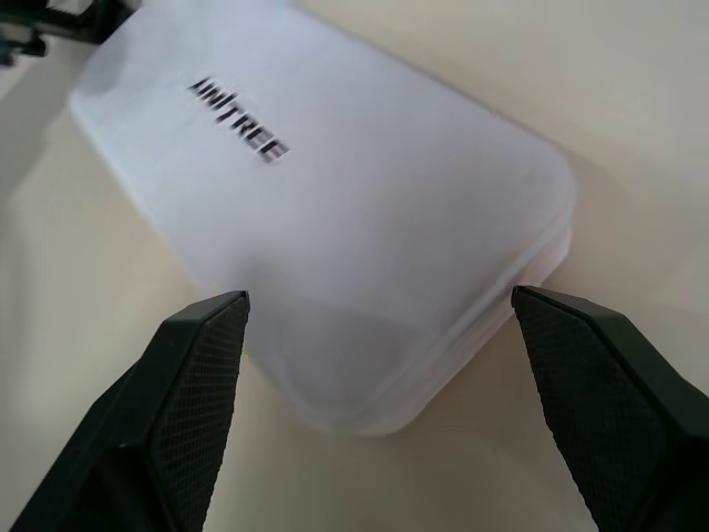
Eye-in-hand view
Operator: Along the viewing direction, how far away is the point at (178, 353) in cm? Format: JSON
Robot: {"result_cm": 6.7}
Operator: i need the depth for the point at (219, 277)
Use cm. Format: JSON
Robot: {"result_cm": 11.4}
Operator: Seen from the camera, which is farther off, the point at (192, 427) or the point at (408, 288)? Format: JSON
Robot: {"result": "point at (408, 288)"}
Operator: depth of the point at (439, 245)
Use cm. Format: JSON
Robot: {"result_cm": 9.4}
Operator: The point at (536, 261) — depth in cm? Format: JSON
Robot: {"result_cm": 9.4}
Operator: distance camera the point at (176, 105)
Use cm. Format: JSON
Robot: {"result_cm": 14.9}
